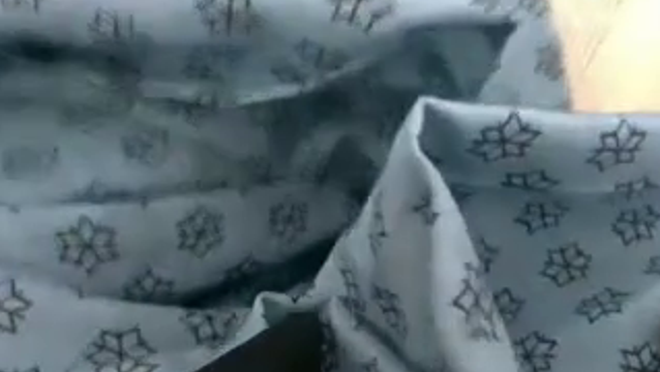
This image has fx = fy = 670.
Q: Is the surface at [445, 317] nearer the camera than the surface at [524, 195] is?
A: Yes
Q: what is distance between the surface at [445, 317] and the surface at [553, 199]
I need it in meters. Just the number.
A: 0.036
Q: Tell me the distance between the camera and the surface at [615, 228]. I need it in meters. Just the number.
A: 0.111
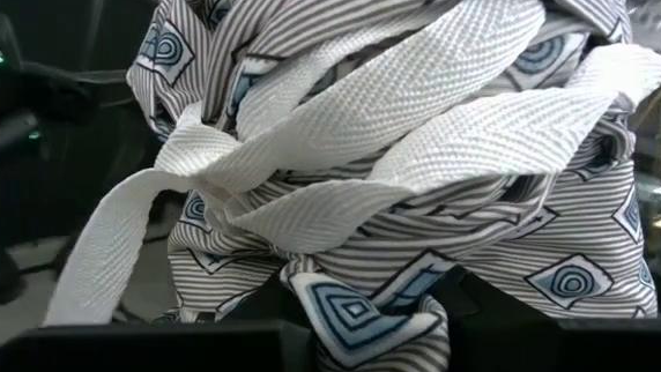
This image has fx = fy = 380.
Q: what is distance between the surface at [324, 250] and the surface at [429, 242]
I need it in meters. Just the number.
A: 0.023
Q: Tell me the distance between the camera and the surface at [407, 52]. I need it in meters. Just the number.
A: 0.078
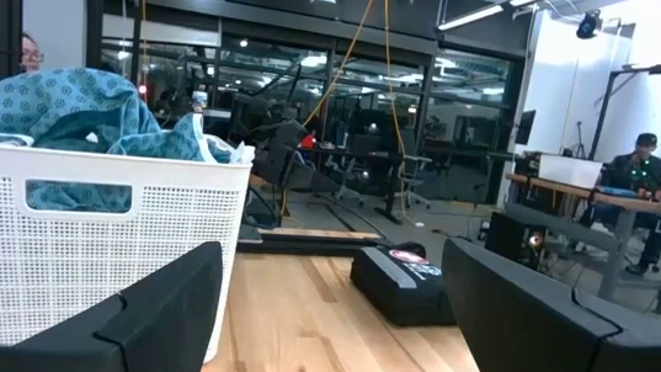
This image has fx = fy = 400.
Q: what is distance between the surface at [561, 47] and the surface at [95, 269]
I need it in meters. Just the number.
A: 6.090
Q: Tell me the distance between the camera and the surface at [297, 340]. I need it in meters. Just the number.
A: 0.488
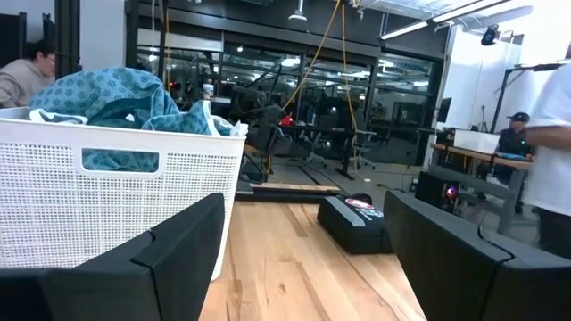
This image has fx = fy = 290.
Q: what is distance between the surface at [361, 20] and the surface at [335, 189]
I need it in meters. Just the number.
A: 4.990
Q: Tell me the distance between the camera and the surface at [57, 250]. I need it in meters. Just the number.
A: 0.349
